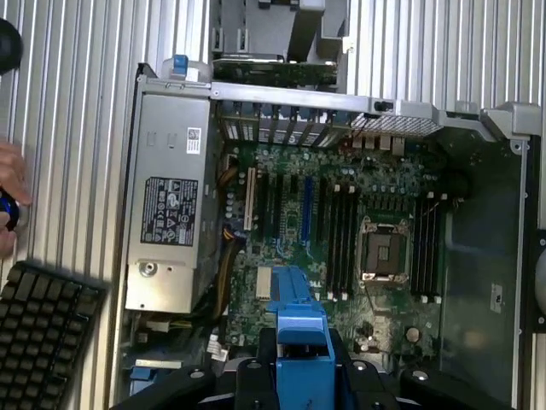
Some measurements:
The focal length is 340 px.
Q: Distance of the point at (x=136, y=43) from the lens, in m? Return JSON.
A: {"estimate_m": 0.489}
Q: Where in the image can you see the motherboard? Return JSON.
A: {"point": [341, 231]}
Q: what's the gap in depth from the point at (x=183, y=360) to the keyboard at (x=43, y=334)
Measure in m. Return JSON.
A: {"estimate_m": 0.098}
